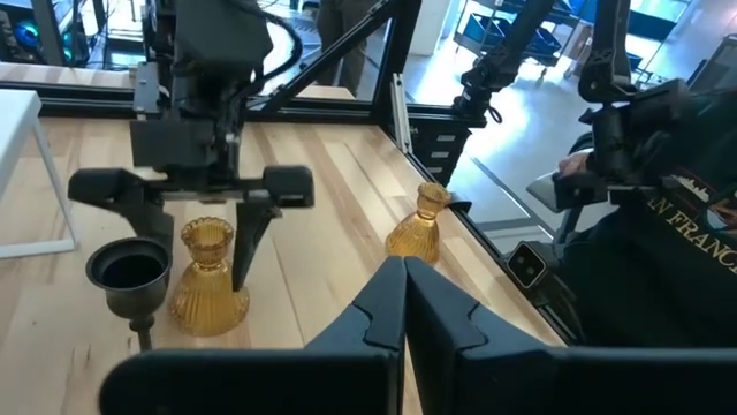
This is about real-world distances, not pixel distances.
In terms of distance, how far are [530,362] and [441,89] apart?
11.832 ft

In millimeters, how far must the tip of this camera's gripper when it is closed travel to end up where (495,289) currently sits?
393

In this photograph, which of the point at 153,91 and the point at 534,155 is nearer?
the point at 153,91

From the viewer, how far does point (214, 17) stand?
0.811 ft

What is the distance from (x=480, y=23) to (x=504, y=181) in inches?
100.26

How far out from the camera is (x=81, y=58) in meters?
2.175

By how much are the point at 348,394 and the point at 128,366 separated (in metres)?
0.021

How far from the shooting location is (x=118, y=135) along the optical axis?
54.2cm

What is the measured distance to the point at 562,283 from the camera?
438mm

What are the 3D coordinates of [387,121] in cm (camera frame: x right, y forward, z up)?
(3.4, 76.4, 18.4)

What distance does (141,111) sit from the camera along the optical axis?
57.0 cm

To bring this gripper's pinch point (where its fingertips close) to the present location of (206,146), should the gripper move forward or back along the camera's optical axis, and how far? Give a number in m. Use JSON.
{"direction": "forward", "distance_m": 0.157}

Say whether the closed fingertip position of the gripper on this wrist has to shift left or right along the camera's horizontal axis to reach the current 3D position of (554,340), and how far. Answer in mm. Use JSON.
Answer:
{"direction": "right", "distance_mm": 198}

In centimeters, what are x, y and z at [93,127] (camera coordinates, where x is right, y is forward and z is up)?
(-40.8, 54.3, 12.4)

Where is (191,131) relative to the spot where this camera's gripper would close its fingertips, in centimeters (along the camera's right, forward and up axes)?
(-13.2, 14.4, 7.3)

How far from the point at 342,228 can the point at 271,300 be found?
0.148 m

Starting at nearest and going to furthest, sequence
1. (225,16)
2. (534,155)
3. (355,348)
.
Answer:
(355,348) → (225,16) → (534,155)

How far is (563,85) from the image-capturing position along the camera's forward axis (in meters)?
5.145

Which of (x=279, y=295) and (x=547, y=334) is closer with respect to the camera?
(x=279, y=295)

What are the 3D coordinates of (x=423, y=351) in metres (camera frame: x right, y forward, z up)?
(0.011, 0.079, -0.030)

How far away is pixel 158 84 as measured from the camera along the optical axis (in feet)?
1.999

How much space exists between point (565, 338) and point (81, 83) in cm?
83.9

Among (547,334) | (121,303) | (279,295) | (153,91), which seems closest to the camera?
(121,303)

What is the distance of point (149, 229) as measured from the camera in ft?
1.014

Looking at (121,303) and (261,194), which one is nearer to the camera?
(121,303)

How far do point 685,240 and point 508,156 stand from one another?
2.726 metres

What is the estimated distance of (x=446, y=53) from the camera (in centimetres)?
453.6
